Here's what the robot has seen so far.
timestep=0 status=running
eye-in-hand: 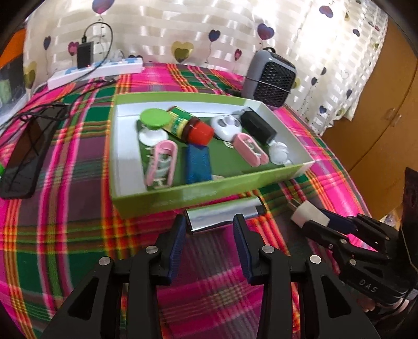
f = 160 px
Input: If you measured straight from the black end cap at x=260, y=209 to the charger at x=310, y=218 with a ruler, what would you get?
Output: 5.5cm
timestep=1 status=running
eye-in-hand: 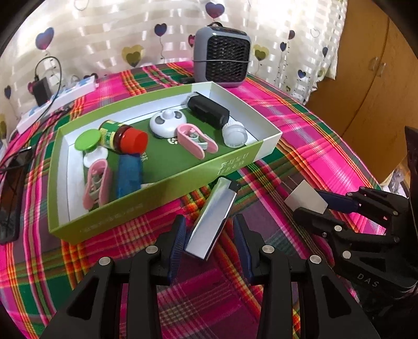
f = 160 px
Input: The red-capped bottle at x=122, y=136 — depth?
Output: 13.7cm
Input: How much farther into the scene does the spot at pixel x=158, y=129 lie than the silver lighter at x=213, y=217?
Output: 4.7cm
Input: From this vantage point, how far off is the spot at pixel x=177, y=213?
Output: 13.1cm
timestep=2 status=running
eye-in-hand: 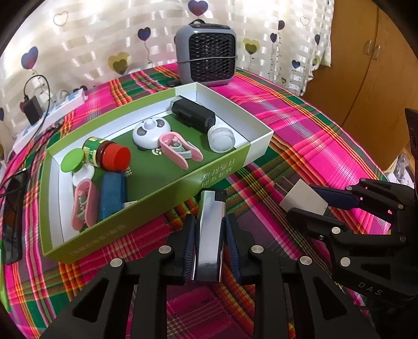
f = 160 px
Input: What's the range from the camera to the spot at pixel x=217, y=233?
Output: 11.1cm
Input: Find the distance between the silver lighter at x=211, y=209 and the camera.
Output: 12.3cm
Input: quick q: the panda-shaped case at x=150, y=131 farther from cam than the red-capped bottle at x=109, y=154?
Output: yes
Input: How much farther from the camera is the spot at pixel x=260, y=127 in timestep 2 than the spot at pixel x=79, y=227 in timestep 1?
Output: 7.7cm
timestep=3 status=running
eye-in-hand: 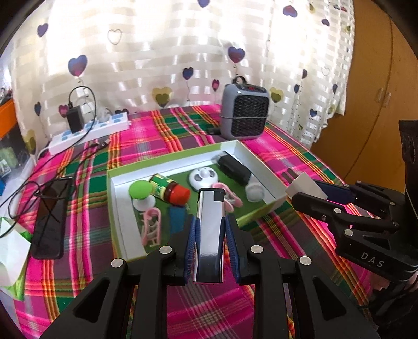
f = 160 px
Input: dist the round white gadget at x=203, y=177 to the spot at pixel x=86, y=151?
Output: 28.9cm
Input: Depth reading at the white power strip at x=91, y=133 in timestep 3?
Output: 32.3cm
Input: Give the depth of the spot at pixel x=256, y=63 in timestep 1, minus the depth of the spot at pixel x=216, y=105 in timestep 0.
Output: 30.8cm
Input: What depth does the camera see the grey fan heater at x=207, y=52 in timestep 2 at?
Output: 21.6cm
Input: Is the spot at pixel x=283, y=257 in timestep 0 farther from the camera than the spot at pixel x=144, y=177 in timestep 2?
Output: no
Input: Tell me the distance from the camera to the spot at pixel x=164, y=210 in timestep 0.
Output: 12.4cm
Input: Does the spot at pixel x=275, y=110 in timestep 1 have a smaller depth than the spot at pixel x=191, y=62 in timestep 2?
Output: no
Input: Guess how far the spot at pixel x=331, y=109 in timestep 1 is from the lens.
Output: 68.2cm
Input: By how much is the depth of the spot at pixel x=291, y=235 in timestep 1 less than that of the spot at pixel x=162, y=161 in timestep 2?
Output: 3.2cm
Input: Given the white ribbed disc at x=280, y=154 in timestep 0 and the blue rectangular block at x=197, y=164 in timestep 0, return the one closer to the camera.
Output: the blue rectangular block
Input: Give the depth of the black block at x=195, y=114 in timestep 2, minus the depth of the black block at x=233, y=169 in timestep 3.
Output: -8.1cm
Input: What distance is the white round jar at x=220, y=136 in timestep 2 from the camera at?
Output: 15.5cm
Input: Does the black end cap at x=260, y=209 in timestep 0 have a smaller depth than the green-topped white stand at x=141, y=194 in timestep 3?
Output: yes
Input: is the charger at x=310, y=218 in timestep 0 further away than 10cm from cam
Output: yes
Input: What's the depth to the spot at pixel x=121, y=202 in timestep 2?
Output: 11.8cm
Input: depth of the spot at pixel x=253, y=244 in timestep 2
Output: 8.4cm
